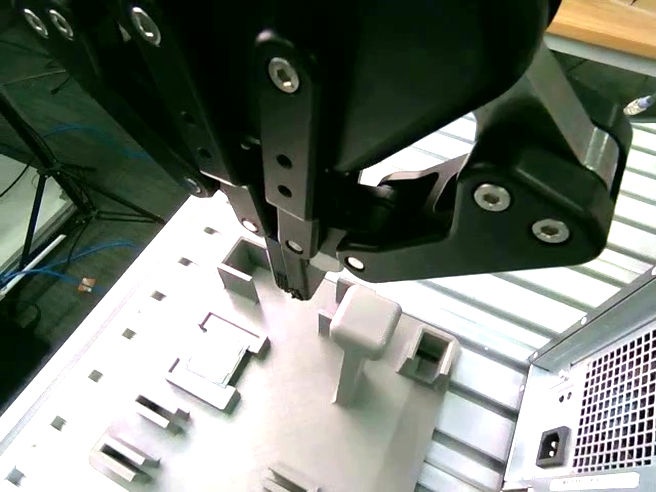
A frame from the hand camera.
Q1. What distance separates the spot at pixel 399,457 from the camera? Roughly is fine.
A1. Somewhere near 29 centimeters.

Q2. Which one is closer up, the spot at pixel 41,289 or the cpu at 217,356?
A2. The cpu at 217,356 is closest.

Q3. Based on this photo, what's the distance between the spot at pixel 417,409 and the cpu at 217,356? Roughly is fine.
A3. Approximately 16 centimeters.

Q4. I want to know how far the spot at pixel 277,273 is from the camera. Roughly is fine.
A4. Estimated at 16 centimeters.

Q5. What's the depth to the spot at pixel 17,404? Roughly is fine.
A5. Maybe 31 centimeters.

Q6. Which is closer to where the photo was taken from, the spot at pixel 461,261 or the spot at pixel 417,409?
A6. The spot at pixel 461,261 is closest.

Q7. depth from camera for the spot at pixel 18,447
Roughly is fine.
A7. Estimated at 30 centimeters.

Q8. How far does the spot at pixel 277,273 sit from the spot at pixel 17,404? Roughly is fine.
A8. Approximately 29 centimeters.

